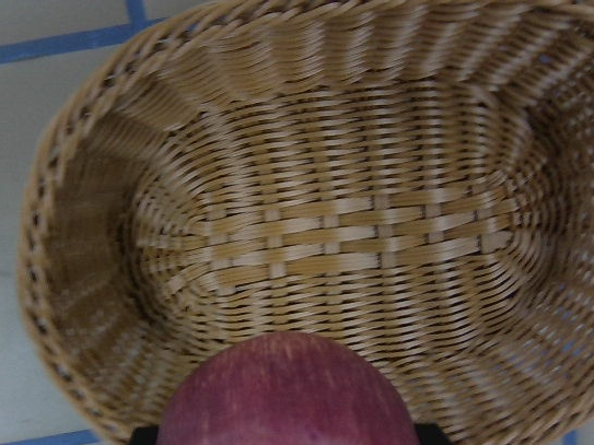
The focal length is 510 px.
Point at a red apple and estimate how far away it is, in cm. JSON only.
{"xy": [286, 431], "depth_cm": 12.2}
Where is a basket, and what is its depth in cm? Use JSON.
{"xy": [361, 174], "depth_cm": 29.9}
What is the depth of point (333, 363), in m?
0.139
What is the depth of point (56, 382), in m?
0.249
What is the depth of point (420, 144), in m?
0.299
